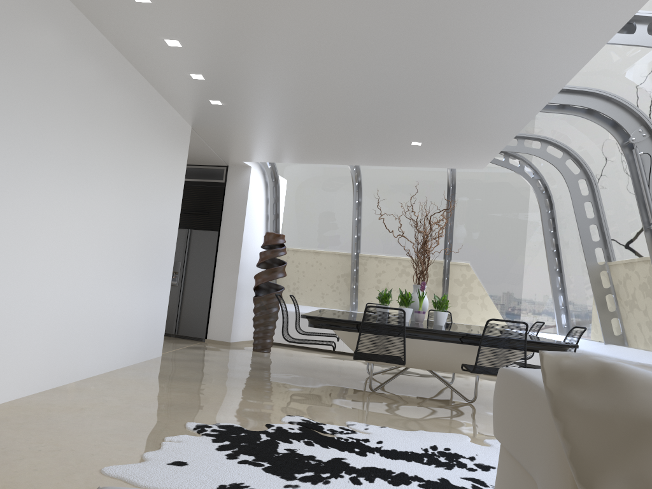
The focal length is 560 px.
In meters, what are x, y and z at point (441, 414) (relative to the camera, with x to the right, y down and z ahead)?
(1.04, 1.54, 5.09)

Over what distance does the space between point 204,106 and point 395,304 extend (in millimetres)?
4930

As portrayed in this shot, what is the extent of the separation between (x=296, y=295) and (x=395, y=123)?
15.7 ft

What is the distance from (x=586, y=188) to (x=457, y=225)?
224 centimetres

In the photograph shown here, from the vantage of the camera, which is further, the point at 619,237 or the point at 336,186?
the point at 336,186

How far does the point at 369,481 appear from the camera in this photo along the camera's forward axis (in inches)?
117

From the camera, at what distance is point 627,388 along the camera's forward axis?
2.14ft

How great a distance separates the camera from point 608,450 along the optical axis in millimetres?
638

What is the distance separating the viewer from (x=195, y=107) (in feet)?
20.9

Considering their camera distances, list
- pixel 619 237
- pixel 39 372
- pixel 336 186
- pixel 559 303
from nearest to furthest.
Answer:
pixel 39 372 → pixel 619 237 → pixel 559 303 → pixel 336 186

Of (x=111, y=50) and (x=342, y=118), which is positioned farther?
(x=342, y=118)

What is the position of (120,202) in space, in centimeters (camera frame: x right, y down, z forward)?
(-195, -40, 533)

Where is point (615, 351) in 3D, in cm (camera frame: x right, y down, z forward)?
(328, 121, 641)

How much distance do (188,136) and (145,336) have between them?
254 centimetres

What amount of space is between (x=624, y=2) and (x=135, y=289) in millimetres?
4945

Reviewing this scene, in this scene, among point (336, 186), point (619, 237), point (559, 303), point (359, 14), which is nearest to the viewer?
point (359, 14)

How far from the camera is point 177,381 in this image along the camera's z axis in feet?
17.6

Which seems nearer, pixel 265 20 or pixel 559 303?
pixel 265 20

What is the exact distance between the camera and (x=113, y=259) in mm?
5322

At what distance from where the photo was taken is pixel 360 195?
31.4 feet

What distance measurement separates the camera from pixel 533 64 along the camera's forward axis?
4.38m

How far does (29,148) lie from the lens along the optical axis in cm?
384

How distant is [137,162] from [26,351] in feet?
7.46
